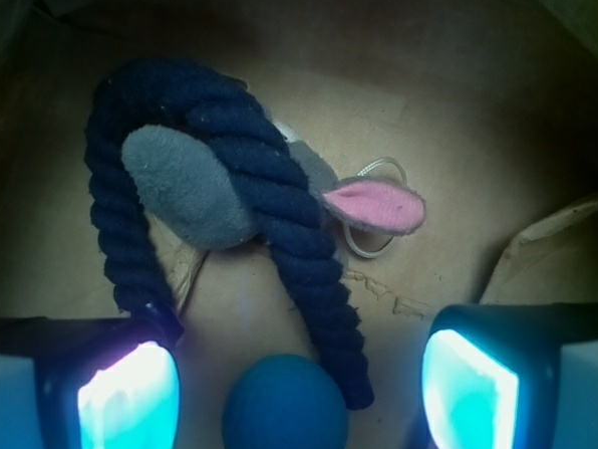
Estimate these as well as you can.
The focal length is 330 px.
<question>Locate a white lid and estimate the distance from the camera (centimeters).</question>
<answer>I can't tell, because I don't see any white lid.</answer>
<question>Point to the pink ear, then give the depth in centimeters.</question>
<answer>column 379, row 207, 9.1 cm</answer>
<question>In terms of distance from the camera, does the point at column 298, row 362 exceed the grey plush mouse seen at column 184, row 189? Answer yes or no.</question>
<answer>yes</answer>
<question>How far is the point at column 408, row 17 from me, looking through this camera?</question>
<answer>Roughly 10.7 cm.</answer>
